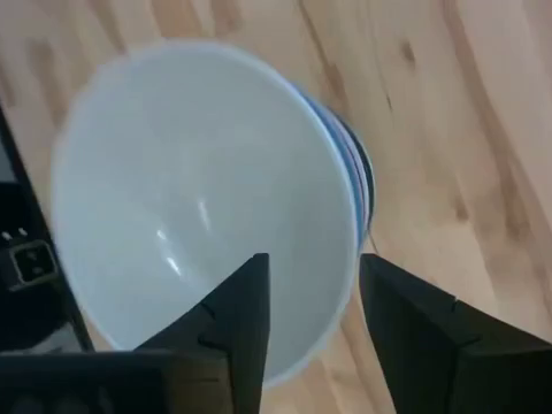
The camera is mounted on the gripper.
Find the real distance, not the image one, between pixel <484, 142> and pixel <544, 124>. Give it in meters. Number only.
0.05

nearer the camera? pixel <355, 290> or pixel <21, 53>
pixel <355, 290>

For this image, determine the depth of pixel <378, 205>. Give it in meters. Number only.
0.35

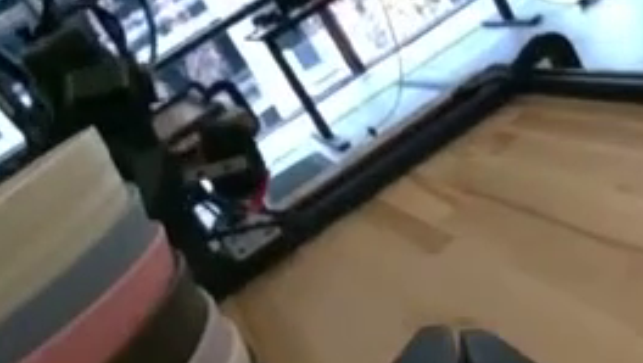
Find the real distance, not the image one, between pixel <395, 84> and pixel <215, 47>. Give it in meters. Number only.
1.04

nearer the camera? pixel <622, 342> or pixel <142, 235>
pixel <142, 235>

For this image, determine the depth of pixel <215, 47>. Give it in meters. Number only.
4.64

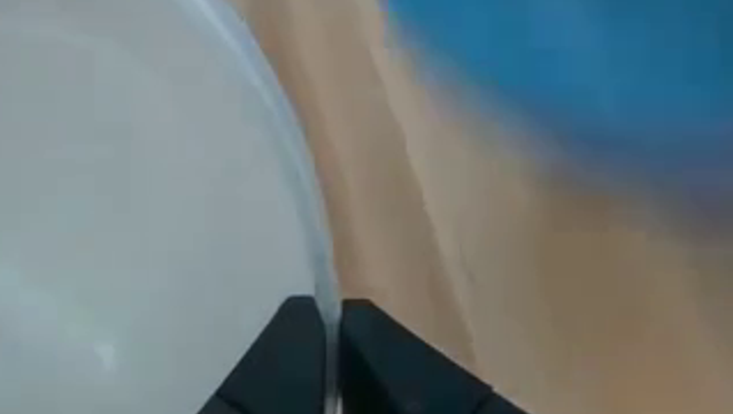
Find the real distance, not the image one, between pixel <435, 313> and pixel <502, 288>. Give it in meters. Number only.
0.04

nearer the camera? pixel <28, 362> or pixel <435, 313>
pixel <28, 362>

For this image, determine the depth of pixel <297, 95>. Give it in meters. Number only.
0.45

